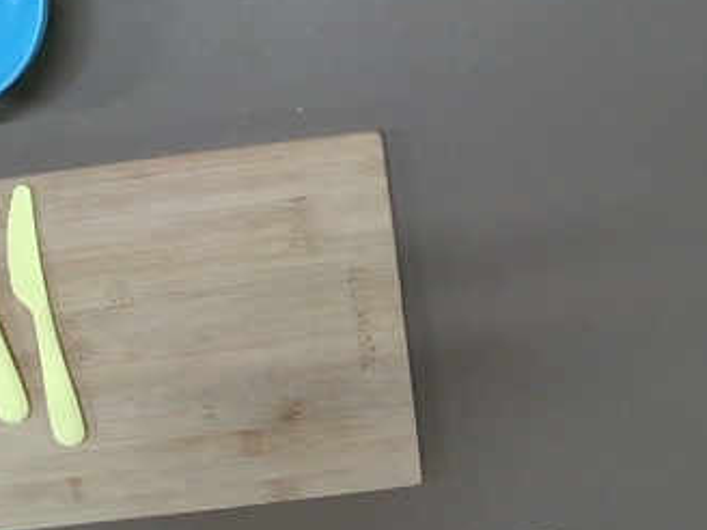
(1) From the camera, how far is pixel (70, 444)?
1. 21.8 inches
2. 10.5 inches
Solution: 1
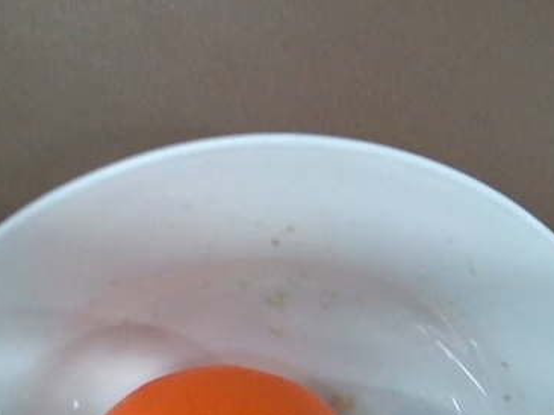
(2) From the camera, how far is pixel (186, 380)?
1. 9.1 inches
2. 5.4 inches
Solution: 2
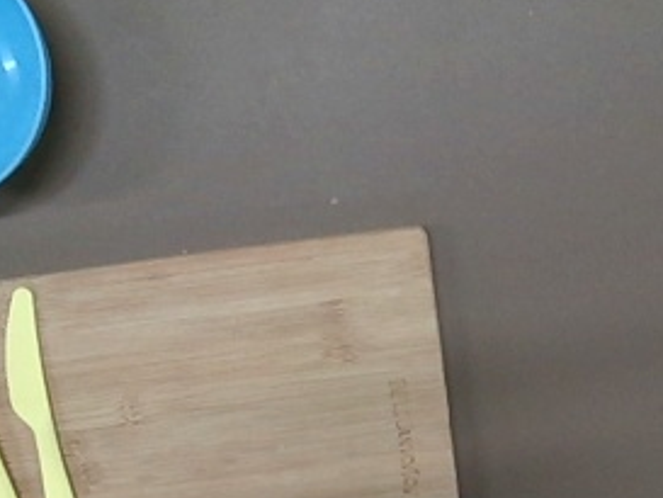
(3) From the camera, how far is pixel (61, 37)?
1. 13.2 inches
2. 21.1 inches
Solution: 2
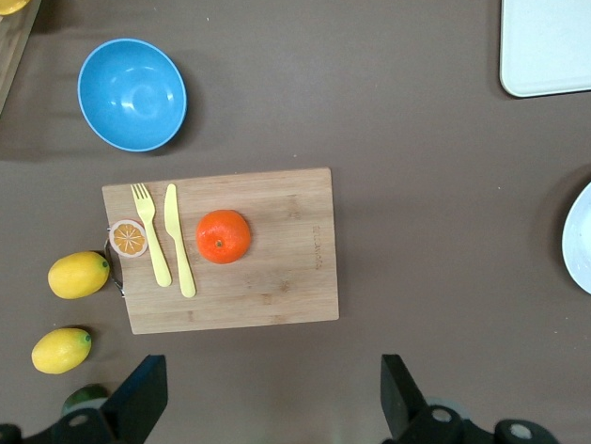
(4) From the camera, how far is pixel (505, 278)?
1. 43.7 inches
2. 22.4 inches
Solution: 2
